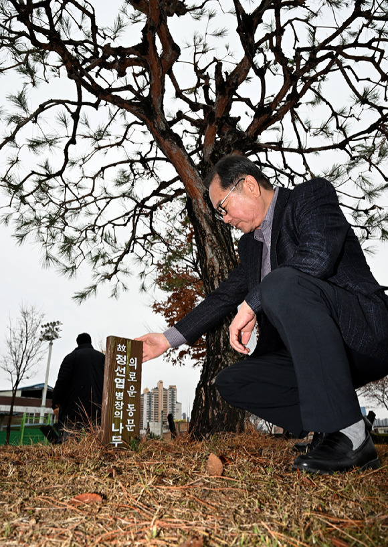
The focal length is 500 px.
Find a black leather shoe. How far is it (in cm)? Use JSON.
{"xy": [338, 455], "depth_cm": 149.3}
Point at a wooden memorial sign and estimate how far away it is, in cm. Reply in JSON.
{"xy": [121, 391], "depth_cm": 210.1}
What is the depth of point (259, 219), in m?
1.993
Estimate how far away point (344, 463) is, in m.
1.489
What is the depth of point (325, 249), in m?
1.637
